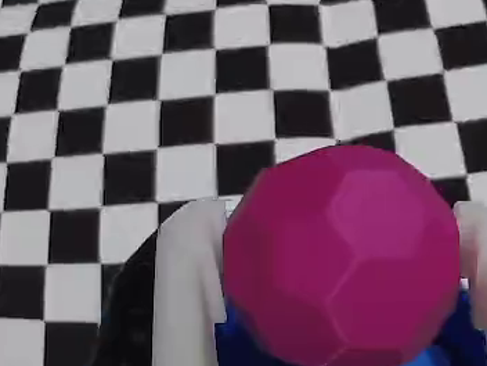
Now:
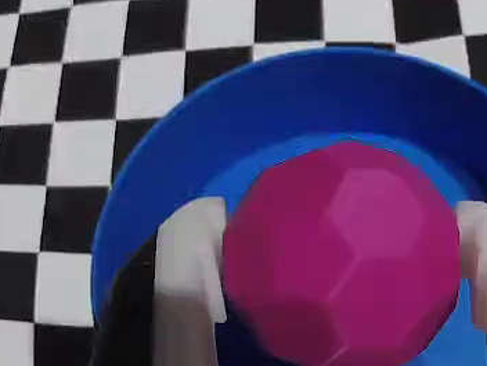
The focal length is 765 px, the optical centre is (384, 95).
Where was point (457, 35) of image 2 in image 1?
hidden
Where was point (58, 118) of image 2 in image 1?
[48, 260]
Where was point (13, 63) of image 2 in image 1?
[3, 208]
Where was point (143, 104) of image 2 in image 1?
[121, 249]
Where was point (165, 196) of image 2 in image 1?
hidden
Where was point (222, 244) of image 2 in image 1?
on the gripper
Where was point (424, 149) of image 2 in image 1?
hidden
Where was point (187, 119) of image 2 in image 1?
hidden
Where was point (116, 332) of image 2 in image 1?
on the gripper
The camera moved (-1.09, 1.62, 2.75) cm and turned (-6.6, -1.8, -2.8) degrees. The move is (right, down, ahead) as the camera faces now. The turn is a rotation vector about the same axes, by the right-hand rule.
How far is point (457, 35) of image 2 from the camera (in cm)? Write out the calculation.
In image 1: hidden, so can't triangulate
Depth by eye ≈ 21.7 cm
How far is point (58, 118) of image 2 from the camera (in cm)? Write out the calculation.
In image 1: (48, 260)
Lens distortion: too large to triangulate
Depth by eye ≈ 20.4 cm
